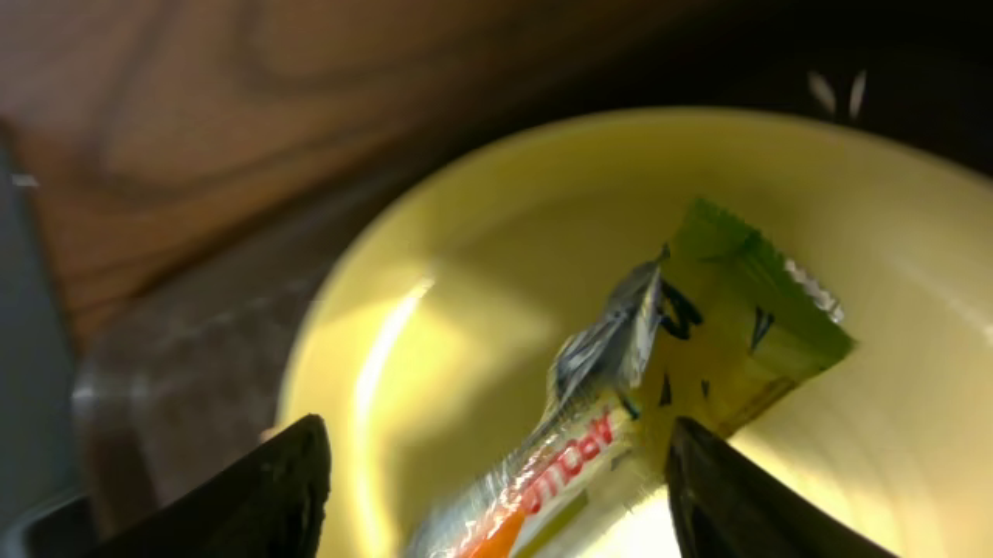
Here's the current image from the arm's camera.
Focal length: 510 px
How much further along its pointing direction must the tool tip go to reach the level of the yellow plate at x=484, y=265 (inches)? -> 1.7 in
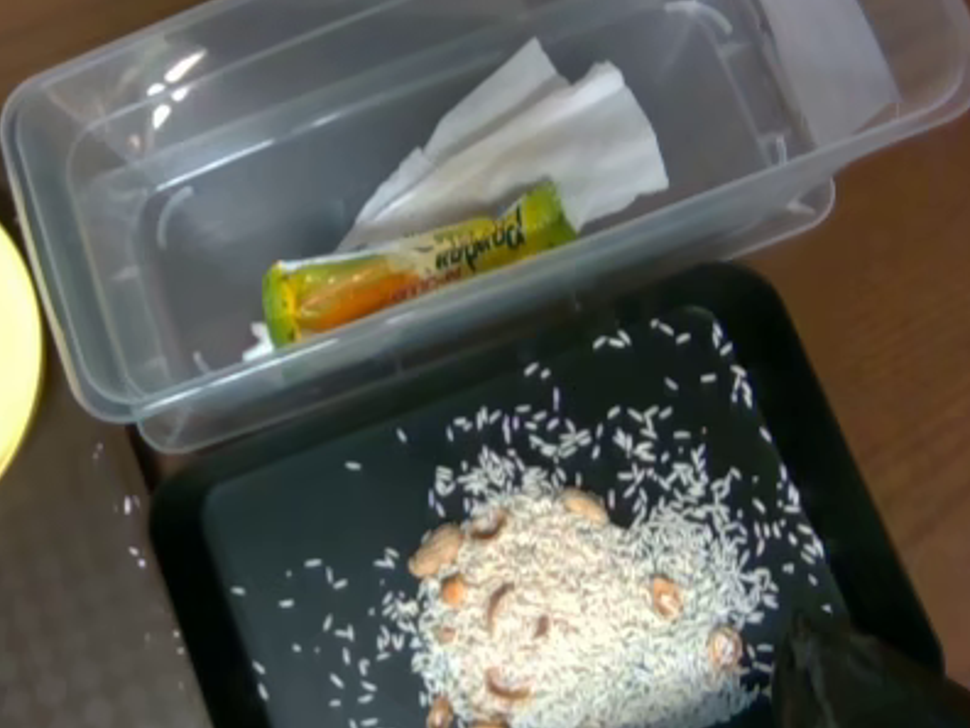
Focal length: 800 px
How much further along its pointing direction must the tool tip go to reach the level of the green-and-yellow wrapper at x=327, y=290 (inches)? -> 9.6 in
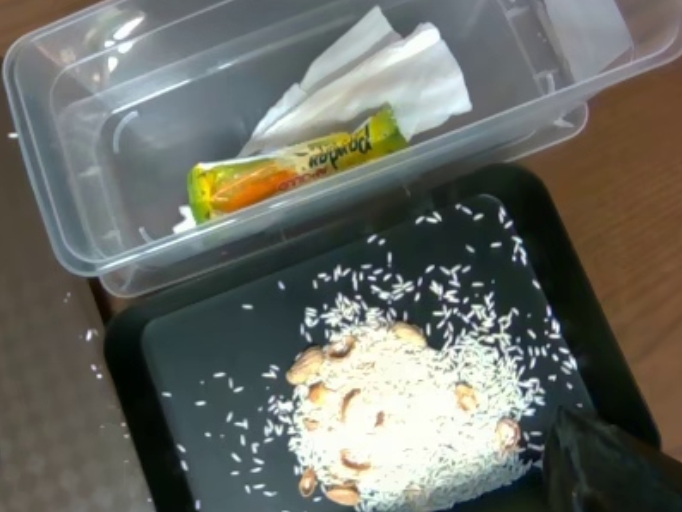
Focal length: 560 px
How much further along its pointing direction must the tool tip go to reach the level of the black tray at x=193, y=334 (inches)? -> 9.0 in
